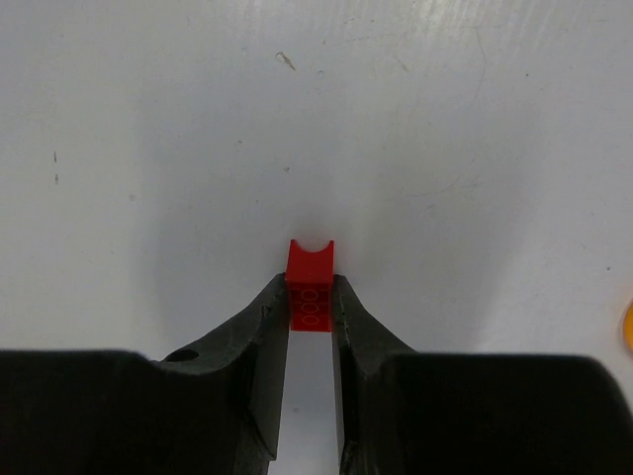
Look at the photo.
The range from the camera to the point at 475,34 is four inches.
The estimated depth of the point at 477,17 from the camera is four inches.
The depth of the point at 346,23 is four inches.
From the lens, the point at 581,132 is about five inches away.
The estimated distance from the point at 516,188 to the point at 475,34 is two inches.
